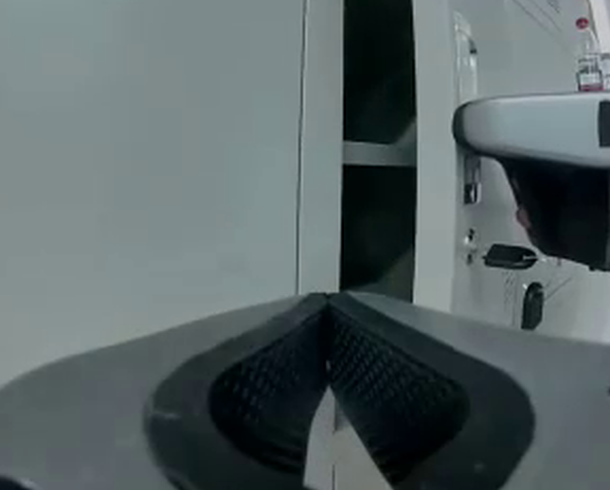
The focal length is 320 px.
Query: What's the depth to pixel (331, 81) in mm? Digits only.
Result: 175
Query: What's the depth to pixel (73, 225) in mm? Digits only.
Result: 126
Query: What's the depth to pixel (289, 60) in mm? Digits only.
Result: 158
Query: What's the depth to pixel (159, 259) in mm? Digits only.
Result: 149
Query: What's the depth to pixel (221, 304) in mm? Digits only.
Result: 169
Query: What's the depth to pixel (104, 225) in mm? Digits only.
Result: 133
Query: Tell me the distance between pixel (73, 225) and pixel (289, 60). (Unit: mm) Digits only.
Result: 138
